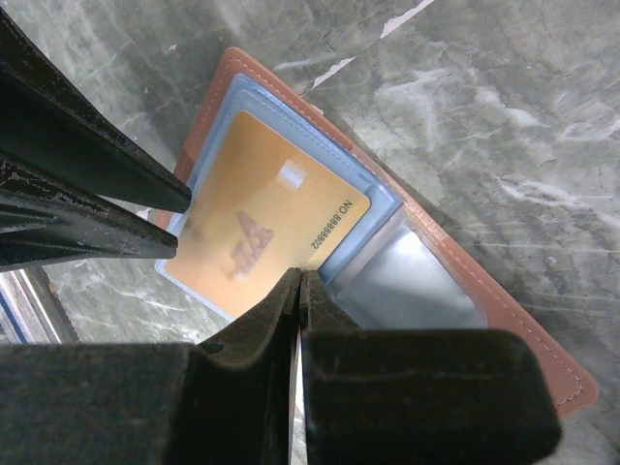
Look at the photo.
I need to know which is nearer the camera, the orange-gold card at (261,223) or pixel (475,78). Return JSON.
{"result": "pixel (475,78)"}
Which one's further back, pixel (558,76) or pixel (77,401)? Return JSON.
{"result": "pixel (558,76)"}
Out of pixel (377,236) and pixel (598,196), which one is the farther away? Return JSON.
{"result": "pixel (377,236)"}
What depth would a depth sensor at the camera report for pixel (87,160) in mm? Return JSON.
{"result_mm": 133}
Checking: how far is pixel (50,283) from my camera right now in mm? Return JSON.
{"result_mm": 295}
